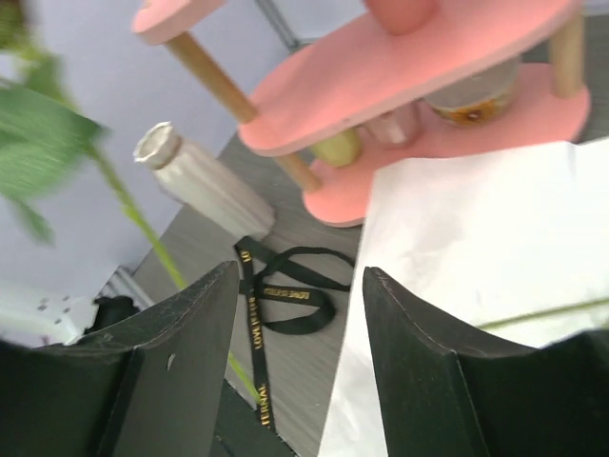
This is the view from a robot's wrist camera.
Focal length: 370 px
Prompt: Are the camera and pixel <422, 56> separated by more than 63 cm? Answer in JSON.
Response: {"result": false}

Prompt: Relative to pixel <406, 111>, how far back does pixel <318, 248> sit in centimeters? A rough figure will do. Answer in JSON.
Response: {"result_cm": 9}

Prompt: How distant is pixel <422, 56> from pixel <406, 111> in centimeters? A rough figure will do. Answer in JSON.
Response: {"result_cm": 12}

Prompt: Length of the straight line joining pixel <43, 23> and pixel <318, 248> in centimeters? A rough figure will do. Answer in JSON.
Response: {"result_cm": 63}

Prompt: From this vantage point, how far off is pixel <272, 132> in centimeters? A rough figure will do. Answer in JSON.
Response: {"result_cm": 44}

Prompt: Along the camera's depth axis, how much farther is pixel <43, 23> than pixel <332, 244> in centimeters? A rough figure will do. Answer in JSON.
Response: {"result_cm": 10}

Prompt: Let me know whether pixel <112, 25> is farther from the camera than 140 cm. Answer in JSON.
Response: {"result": false}

